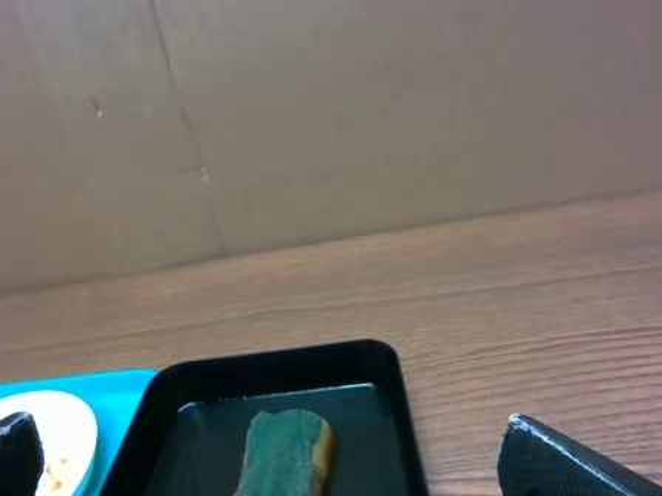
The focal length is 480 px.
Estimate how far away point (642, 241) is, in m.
0.471
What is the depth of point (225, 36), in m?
0.524
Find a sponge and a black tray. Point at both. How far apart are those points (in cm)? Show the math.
Sponge: at (290, 440), depth ≈ 29.8 cm
Black tray: at (169, 489), depth ≈ 31.6 cm
Offset across the image ≈ 8.8 cm
Depth offset = 31.6 - 29.8 = 1.8 cm
Total distance = √(offset across the image² + depth offset²) = √(8.8² + 1.8²) = 9.0 cm
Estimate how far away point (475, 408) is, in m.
0.328
